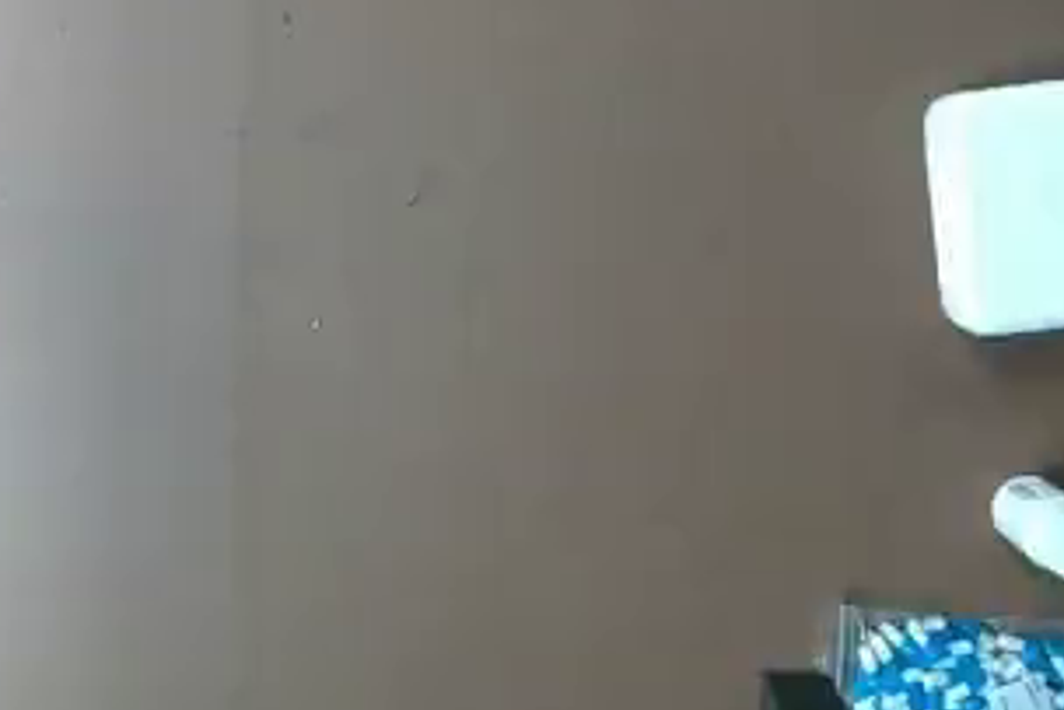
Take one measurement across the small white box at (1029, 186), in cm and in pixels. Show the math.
True span ~ 10.9 cm
Endpoints: (1018, 84), (1045, 331)
Span in pixels = sqrt((1045 - 1018)**2 + (331 - 84)**2) = 248 px
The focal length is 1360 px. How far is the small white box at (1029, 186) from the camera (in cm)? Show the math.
Distance = focal length * true span / span in pixels = 1360 * 10.9 / 248 = 59.8 cm
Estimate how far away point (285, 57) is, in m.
0.62
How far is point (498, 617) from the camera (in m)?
0.64
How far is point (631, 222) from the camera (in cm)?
62.5
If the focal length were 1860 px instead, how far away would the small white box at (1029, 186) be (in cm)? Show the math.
Distance = focal length * true span / span in pixels = 1860 * 10.9 / 248 = 81.8 cm
